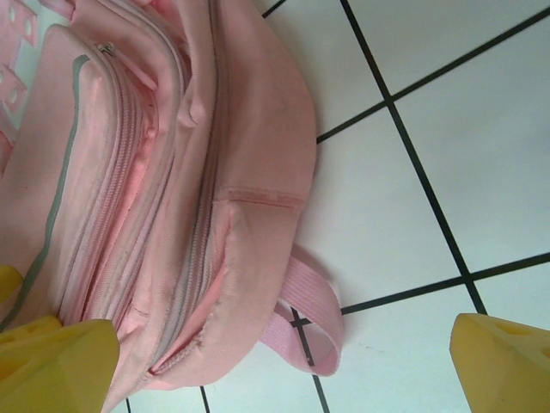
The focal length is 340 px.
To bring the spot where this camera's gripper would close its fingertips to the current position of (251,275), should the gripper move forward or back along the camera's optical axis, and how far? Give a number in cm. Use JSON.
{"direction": "forward", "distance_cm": 7.2}

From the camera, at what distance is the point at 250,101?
0.568 feet

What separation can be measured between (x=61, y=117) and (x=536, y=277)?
0.286 m

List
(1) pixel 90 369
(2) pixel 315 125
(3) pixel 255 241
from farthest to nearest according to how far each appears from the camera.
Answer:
1. (2) pixel 315 125
2. (3) pixel 255 241
3. (1) pixel 90 369

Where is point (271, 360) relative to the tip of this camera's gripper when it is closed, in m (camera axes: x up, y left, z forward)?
(-0.064, 0.004, 0.128)

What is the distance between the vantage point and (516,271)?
152 millimetres

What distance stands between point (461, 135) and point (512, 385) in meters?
0.128

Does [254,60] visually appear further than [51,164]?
No

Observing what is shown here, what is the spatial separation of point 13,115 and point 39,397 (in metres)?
0.309

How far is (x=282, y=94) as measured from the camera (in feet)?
0.593

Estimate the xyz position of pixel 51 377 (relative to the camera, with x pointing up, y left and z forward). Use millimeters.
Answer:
(-34, 46, 69)

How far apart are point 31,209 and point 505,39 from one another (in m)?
0.309

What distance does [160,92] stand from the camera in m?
0.180

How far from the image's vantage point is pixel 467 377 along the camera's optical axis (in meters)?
0.086

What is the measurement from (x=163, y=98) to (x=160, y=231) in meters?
0.070

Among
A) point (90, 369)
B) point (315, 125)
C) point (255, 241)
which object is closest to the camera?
point (90, 369)

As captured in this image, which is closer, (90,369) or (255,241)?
(90,369)

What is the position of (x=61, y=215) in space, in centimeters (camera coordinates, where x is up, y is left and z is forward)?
(-0.3, 13.3, 21.0)

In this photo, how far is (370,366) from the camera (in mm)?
186

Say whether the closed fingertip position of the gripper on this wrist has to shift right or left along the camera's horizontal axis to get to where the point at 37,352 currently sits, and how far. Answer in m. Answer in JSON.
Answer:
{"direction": "left", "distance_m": 0.053}

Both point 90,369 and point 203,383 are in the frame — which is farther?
point 203,383

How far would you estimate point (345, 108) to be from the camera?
0.198m

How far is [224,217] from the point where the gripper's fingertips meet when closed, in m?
0.081

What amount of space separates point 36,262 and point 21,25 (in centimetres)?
19.9

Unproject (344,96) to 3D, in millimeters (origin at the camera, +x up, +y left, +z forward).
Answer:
(66, -41, 199)

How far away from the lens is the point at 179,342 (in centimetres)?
17.3

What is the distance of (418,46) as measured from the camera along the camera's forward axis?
0.583 feet
